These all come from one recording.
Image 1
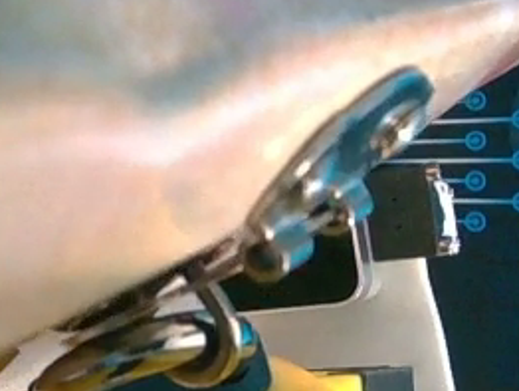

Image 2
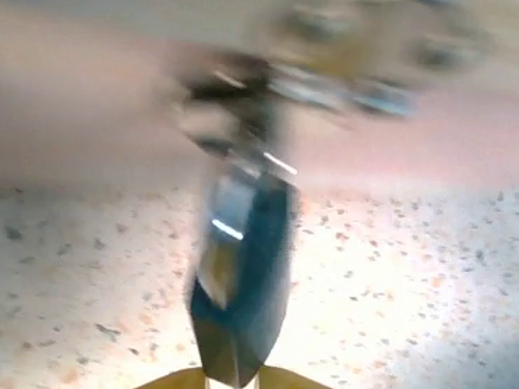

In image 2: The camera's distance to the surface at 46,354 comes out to 5.1 in.
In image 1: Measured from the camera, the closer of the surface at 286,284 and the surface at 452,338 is the surface at 286,284.
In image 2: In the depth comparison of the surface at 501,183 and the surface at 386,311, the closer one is the surface at 386,311.
